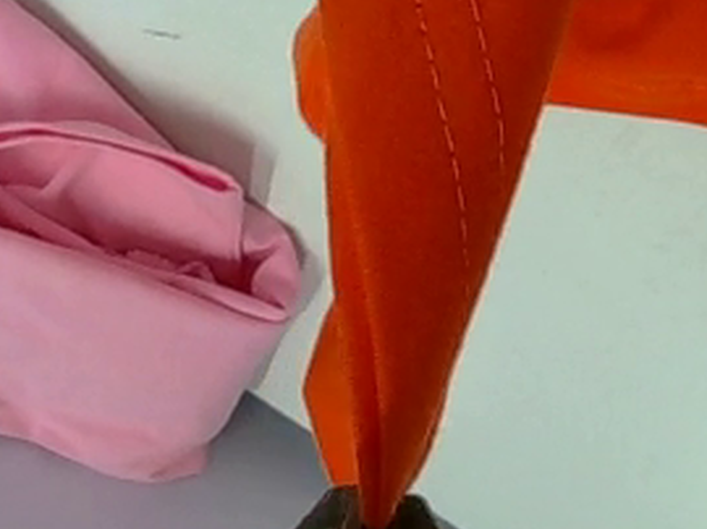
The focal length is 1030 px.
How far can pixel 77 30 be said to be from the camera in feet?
1.527

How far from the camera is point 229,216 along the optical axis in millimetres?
451

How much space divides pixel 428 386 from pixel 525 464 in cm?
37.3

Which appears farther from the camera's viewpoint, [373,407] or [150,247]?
[150,247]

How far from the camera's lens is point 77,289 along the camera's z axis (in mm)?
456

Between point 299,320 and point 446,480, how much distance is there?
0.382 feet

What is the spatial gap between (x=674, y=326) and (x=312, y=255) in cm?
16.8

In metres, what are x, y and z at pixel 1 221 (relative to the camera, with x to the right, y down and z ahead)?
(-0.157, -0.018, 0.471)

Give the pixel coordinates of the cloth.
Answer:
[428, 113]

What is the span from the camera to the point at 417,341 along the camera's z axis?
0.136m

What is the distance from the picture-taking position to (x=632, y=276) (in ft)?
1.284

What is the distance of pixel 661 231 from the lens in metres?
0.374

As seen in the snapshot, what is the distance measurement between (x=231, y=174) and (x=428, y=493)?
0.205m

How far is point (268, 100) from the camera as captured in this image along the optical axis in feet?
1.425

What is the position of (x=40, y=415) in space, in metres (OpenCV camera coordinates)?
(-0.162, 0.079, 0.535)

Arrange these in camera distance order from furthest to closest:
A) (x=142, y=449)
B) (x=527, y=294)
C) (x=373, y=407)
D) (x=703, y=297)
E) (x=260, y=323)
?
(x=142, y=449)
(x=260, y=323)
(x=527, y=294)
(x=703, y=297)
(x=373, y=407)

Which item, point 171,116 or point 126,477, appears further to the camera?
point 126,477

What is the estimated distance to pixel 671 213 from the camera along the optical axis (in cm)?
36.6
